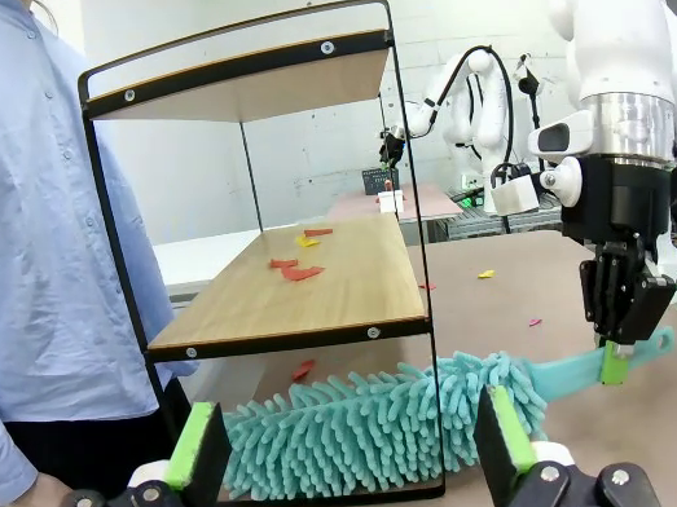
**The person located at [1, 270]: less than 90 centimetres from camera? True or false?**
true

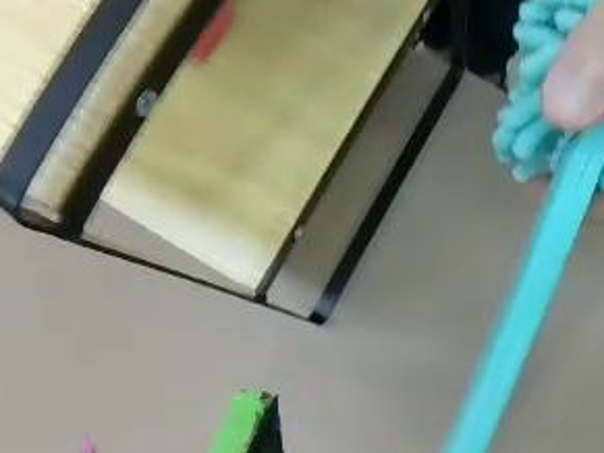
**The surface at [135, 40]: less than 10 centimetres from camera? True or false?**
false

